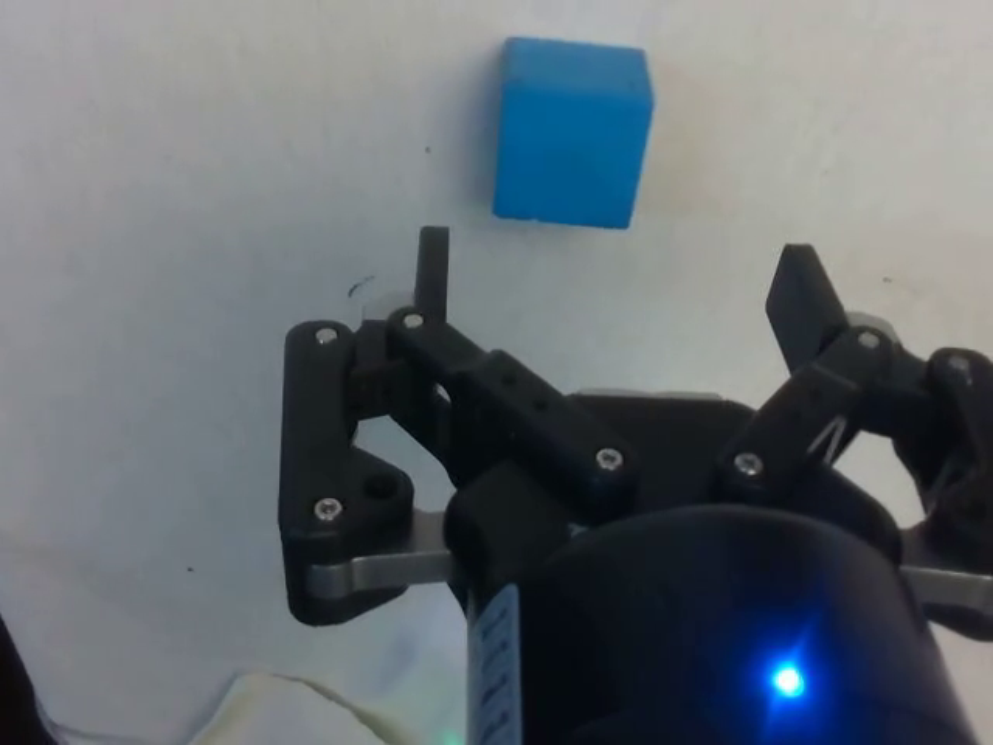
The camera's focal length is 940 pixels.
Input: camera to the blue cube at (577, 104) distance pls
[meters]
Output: around 0.312 meters
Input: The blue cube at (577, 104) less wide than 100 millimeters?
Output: yes
